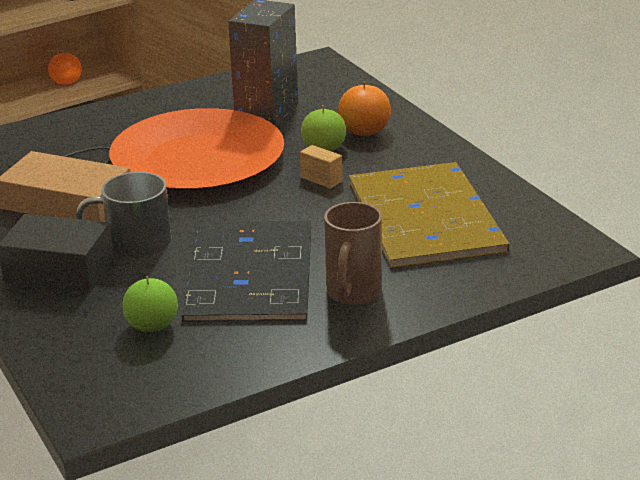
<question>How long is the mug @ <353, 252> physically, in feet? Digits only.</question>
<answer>0.4</answer>
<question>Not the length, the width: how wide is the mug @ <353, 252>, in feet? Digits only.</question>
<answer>0.2</answer>
